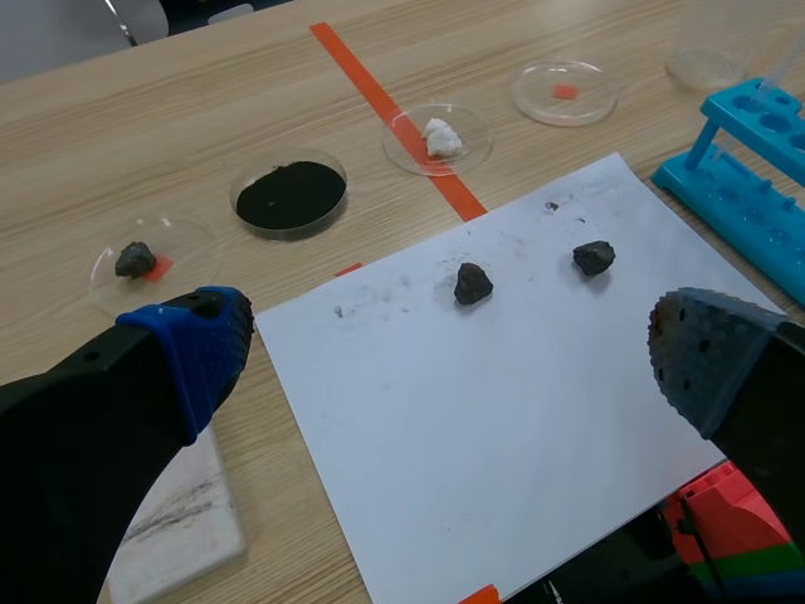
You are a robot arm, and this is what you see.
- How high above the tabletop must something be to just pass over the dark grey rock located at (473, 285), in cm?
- 1.8 centimetres
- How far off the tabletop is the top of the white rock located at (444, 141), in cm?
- 1.7 centimetres
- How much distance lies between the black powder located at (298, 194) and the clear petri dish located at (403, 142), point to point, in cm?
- 10.1 centimetres
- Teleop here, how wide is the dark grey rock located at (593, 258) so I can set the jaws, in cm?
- 2.5 centimetres
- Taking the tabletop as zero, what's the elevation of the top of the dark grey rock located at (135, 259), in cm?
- 2.1 centimetres
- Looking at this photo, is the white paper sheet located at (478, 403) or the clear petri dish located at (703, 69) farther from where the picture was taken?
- the clear petri dish
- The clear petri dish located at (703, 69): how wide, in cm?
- 3.3 centimetres
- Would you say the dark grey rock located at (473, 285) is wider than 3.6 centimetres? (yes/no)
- no
